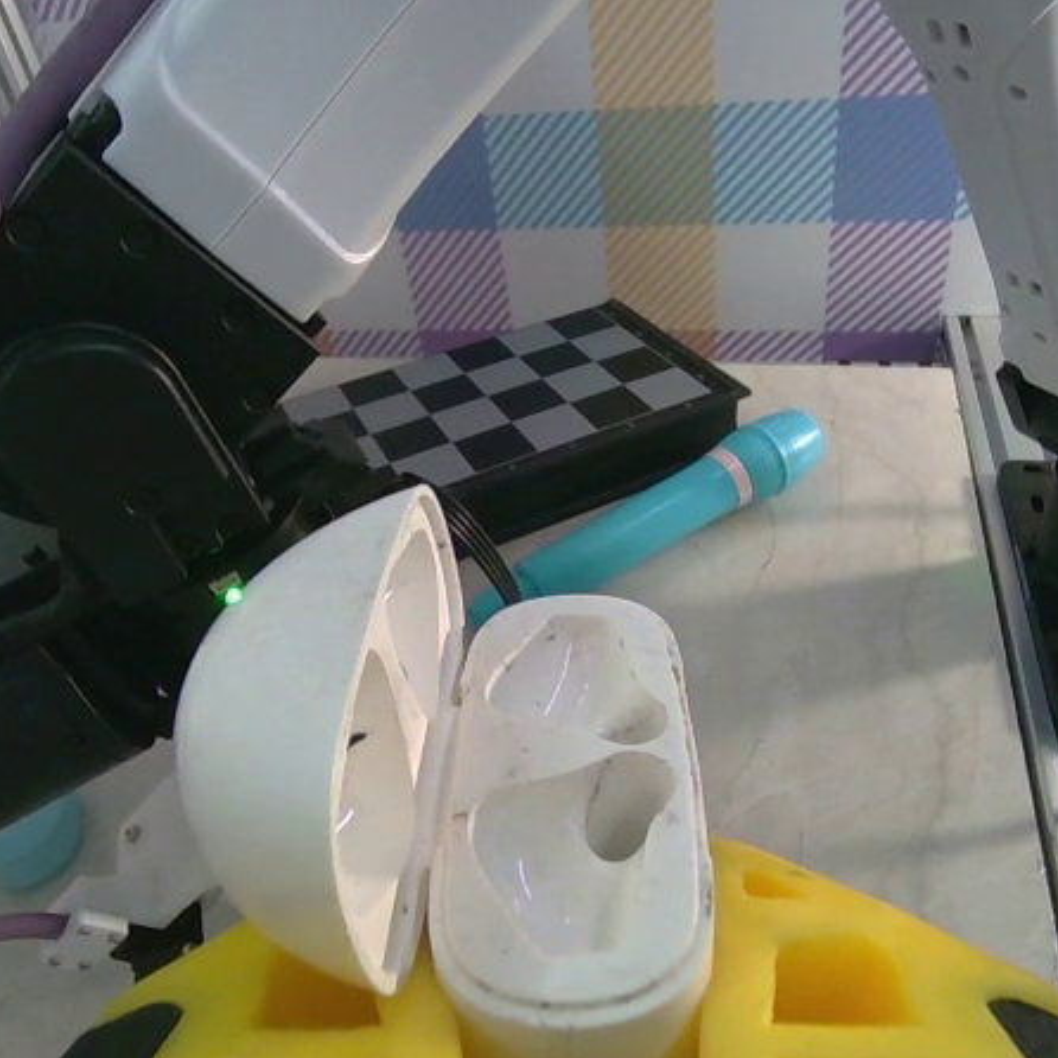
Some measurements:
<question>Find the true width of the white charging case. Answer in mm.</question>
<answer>About 42 mm.</answer>
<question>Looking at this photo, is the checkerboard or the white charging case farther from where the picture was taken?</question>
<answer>The checkerboard.</answer>
